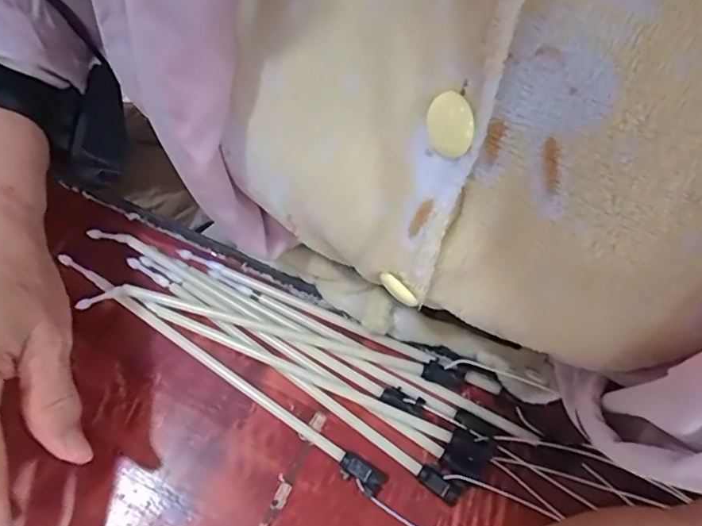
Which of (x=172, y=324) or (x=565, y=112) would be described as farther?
(x=172, y=324)

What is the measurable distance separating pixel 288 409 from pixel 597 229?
200 millimetres

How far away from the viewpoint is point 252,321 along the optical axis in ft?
1.097

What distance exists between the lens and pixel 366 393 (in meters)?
0.320

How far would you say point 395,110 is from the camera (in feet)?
0.696

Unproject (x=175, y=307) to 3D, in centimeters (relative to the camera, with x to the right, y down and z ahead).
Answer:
(-10.2, 2.6, 33.9)

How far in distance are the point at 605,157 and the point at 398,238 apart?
3.31 inches

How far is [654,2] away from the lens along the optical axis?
0.517ft

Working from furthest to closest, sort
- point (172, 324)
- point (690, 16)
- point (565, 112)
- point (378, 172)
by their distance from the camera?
point (172, 324), point (378, 172), point (565, 112), point (690, 16)

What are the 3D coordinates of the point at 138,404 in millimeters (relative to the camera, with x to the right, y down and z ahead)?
(-118, 79, 323)

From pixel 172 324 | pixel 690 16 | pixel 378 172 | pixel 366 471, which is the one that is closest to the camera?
pixel 690 16

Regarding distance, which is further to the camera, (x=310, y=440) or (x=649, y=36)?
(x=310, y=440)

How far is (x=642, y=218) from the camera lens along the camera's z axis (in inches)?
7.04

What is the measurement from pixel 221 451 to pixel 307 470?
48 mm

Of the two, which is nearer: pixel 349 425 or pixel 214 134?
pixel 214 134

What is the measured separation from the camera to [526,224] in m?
0.204

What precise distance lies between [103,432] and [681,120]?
305 millimetres

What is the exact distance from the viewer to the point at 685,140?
167 millimetres

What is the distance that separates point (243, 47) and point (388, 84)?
0.200 feet

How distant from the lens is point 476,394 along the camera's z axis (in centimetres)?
33.1

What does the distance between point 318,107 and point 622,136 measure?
108 mm

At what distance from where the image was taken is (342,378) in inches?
12.77

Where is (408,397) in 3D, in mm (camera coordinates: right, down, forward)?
(32, 75, 320)
